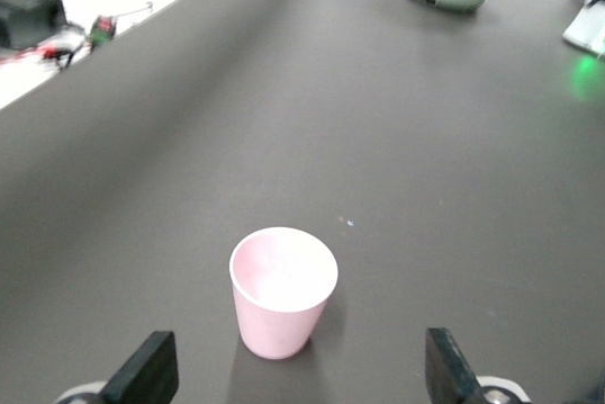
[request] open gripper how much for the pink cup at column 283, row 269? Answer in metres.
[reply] 0.071
